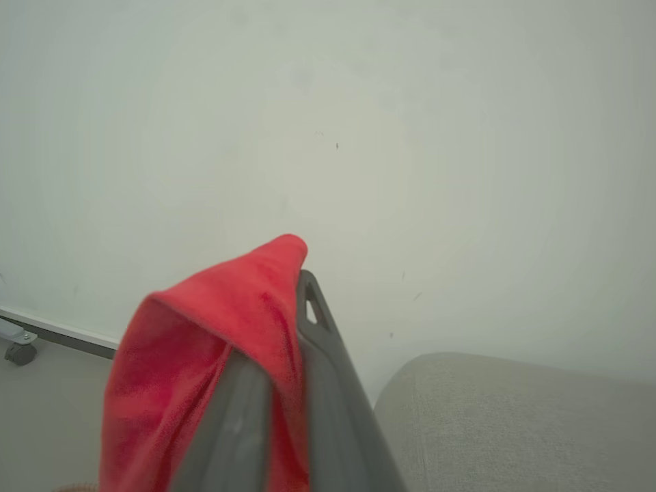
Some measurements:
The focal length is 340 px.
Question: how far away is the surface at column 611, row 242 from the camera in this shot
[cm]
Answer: around 53 centimetres

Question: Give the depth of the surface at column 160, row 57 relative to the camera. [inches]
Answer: around 23 inches

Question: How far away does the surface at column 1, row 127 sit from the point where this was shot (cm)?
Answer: around 68 centimetres

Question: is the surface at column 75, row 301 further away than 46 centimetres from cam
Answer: yes

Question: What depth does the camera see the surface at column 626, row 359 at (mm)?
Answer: around 566 millimetres

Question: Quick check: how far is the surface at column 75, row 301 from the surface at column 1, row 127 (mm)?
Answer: around 428 millimetres

